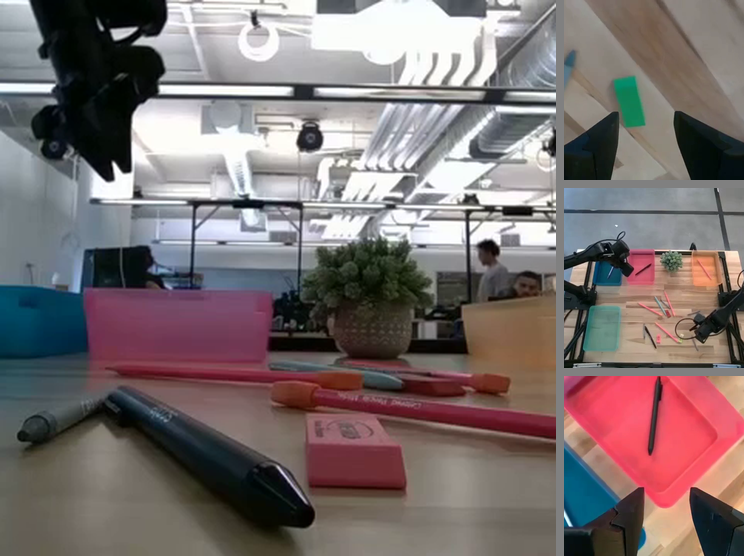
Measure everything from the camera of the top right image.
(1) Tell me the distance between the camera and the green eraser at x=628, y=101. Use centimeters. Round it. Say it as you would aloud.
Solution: Fifteen centimetres.
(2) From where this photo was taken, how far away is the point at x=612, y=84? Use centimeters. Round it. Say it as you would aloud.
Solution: Fourteen centimetres.
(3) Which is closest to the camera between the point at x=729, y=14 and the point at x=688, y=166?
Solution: The point at x=688, y=166.
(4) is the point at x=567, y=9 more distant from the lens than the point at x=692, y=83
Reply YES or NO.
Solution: NO.
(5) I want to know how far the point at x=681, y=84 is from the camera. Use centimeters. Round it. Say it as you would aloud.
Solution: Fourteen centimetres.
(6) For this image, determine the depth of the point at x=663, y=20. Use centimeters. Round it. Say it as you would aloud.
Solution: Twelve centimetres.
